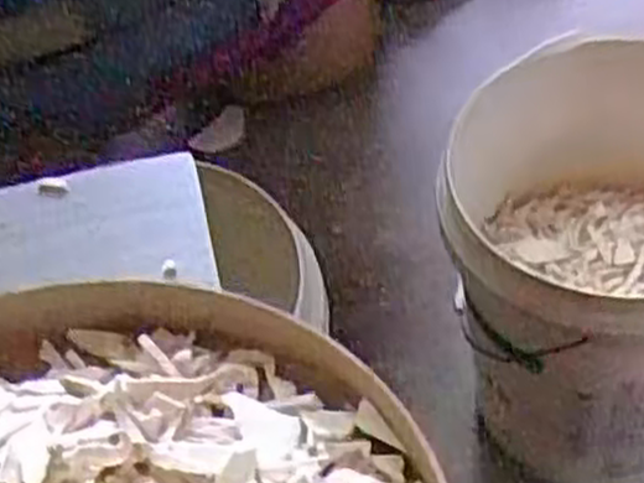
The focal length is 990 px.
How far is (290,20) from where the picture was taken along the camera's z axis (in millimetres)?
1018

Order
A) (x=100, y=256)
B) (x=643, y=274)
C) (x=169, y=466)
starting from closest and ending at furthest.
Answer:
(x=169, y=466) → (x=100, y=256) → (x=643, y=274)

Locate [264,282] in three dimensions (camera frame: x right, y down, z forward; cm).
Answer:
(-5.1, 3.8, 89.7)

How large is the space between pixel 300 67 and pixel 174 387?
729mm

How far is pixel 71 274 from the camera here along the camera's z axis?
546 mm

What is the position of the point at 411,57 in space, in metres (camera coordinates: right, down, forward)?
(0.112, -0.227, 1.241)

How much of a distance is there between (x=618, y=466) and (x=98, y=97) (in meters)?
0.59

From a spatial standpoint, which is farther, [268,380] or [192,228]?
[192,228]

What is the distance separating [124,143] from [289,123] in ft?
0.75

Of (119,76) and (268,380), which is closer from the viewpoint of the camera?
(268,380)

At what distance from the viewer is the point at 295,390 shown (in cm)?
44.7

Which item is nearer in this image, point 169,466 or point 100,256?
point 169,466

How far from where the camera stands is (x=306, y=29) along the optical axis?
1.04 meters

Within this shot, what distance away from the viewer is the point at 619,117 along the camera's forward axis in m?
0.86

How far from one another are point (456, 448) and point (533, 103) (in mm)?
361

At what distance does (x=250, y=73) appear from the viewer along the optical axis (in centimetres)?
107.6

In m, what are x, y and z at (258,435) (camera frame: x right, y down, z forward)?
(-0.026, 0.081, 0.412)

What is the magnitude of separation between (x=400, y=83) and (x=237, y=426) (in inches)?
35.19

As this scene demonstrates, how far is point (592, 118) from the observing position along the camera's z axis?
0.86 metres

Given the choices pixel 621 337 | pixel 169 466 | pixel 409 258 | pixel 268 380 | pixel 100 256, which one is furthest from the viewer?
pixel 409 258

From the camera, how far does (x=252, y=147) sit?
3.996 ft

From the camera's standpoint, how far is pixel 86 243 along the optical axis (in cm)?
54.9

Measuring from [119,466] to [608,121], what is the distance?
0.61 m
